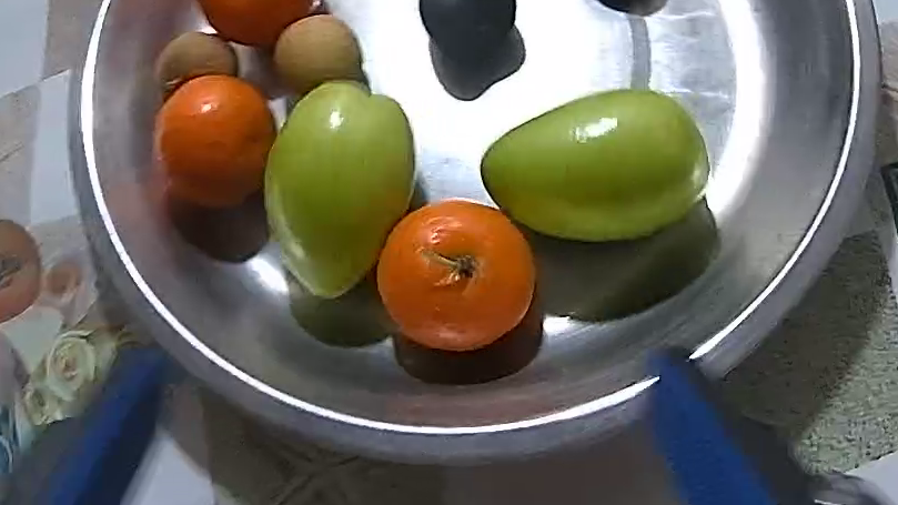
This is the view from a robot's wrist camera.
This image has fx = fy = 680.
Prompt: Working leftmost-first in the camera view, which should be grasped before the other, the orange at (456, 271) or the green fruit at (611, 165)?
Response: the orange

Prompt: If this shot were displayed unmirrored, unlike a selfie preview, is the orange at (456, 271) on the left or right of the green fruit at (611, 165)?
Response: left

